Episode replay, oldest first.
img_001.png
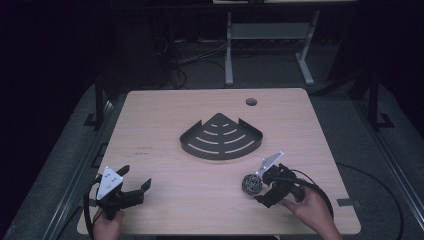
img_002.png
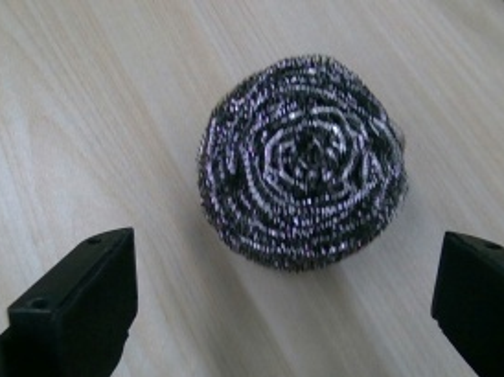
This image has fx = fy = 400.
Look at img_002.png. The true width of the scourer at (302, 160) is 0.06 metres.
